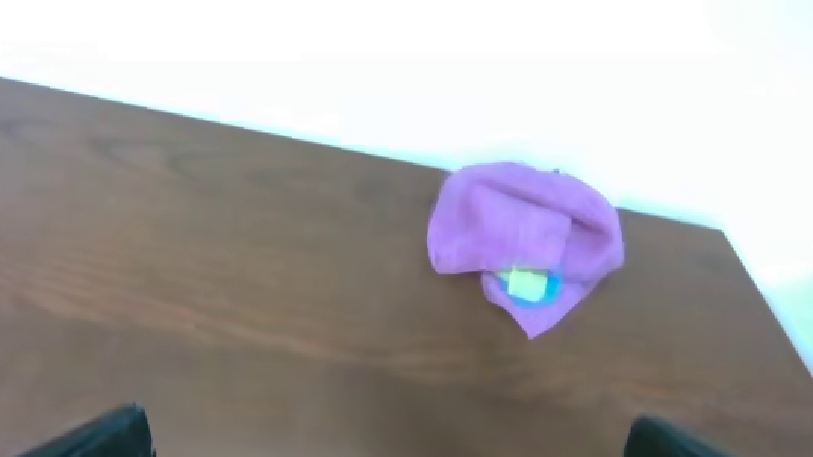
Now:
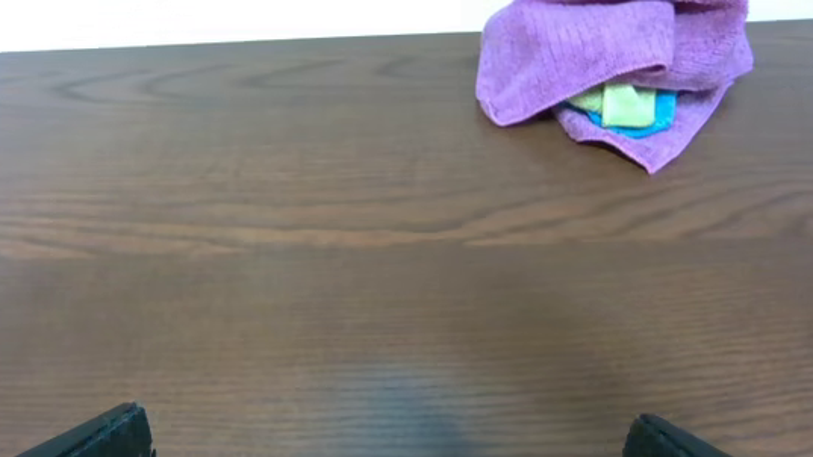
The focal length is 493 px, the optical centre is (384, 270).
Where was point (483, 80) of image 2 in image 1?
[434, 230]
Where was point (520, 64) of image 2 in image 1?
[463, 229]
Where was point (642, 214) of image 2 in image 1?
[516, 370]
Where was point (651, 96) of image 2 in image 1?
[545, 279]
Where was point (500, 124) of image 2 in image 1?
[438, 272]
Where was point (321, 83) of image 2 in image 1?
[313, 193]
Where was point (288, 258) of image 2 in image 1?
[268, 357]
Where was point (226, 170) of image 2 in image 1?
[229, 264]
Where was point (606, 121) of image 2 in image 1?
[509, 292]
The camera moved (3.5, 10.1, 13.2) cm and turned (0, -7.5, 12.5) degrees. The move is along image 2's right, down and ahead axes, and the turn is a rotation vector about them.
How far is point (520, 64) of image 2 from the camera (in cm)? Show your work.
In image 1: (463, 229)
Lens distortion: small
Without the rotation = (463, 229) rotated by (0, 7.5, -12.5) degrees = (519, 204)
Parallax in y = 204 − 64 = 140 px
Pixels from centre = 204 − 270 = -66 px
Depth = (focal length × move down − pixels from centre × move ahead) / parallax = (493 × 10.1 − (-66) × 13.2) / 140 = (4979.3 − (-871.2)) / 140 = 5850.5 / 140 = 41.8 cm
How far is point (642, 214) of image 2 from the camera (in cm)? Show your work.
In image 1: (516, 370)
Lens distortion: small
Without the rotation = (516, 370) rotated by (0, 7.5, -12.5) degrees = (607, 335)
Parallax in y = 335 − 214 = 121 px
Pixels from centre = 335 − 270 = 65 px
Depth = (focal length × move down − pixels from centre × move ahead) / parallax = (493 × 10.1 − 65 × 13.2) / 121 = (4979.3 − 858) / 121 = 4121.3 / 121 = 34.1 cm
